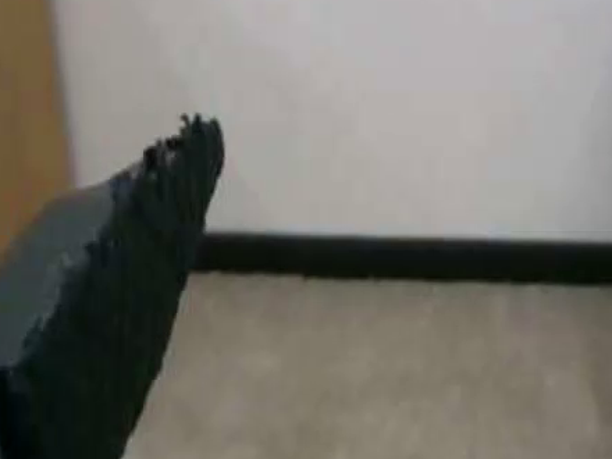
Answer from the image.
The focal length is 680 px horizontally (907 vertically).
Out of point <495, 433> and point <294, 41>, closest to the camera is point <495, 433>.
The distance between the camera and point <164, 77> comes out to 942 mm.
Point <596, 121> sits 832 mm from the camera.
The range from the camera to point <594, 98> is 823 mm.
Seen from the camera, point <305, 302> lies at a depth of 932 mm.
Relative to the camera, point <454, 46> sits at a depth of 844 mm.
